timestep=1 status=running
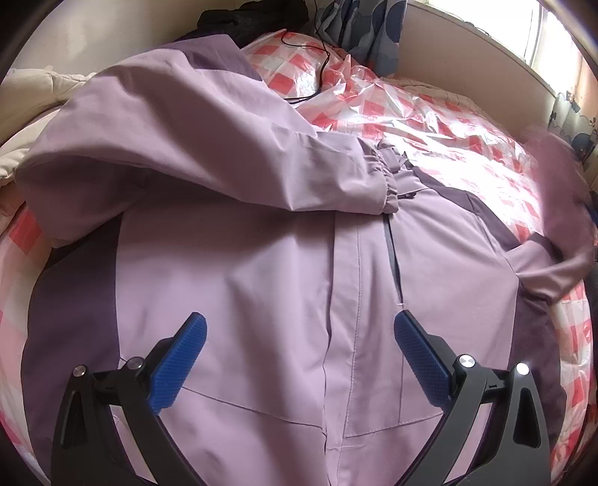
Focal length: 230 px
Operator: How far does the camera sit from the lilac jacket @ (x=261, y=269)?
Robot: Around 7.0 inches.
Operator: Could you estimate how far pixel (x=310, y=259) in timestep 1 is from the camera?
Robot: Around 7.9 inches.
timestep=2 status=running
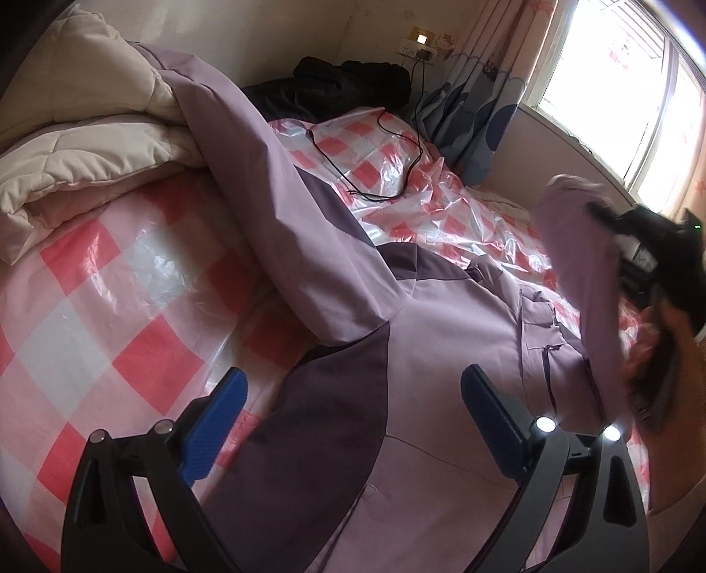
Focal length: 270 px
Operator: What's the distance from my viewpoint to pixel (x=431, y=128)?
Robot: Around 30.3 inches.
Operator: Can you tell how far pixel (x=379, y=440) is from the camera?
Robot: Around 7.6 inches.
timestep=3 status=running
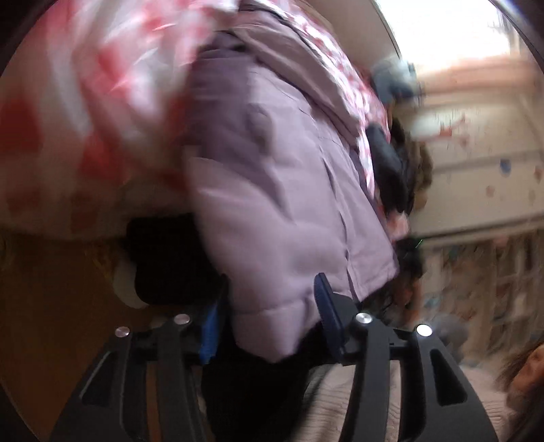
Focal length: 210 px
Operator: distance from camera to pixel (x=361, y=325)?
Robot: Around 2.9 inches.
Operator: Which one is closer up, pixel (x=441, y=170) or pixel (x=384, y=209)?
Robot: Pixel (x=384, y=209).
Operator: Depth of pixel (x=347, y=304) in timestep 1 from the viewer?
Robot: Around 7.0 inches.
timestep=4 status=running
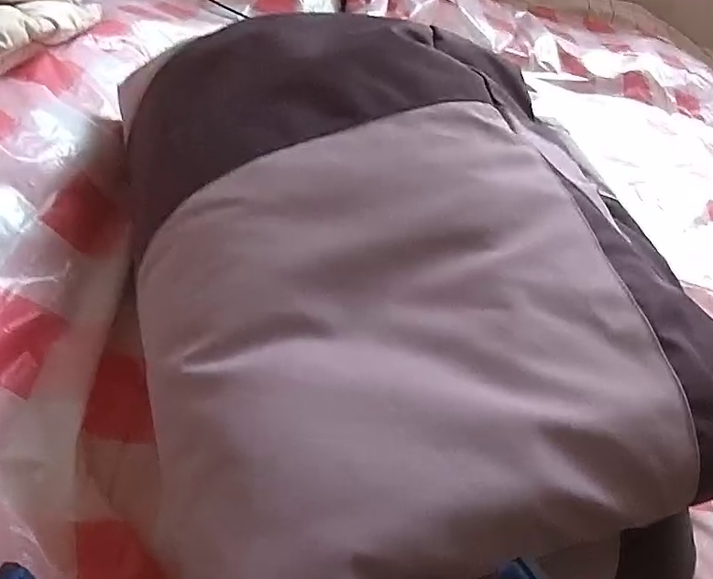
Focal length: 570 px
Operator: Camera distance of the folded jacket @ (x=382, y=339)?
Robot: Around 7.4 inches.
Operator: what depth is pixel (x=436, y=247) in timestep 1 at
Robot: Around 8.4 inches.
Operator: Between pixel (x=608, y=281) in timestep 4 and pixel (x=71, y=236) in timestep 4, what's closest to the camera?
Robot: Pixel (x=608, y=281) in timestep 4.
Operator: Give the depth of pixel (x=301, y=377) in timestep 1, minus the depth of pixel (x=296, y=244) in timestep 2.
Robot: -3.7 inches.
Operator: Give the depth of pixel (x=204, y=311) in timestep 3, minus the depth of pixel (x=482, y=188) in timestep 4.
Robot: -5.3 inches.
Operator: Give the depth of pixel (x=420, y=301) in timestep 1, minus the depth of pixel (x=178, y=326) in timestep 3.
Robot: 4.2 inches.
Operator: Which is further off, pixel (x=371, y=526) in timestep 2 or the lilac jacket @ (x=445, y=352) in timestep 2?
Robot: The lilac jacket @ (x=445, y=352) in timestep 2.
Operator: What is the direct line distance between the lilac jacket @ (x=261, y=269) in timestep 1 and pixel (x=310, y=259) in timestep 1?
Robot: Around 1.8 inches.
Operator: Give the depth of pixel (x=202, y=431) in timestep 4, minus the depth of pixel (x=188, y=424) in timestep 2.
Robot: 4.5 inches.
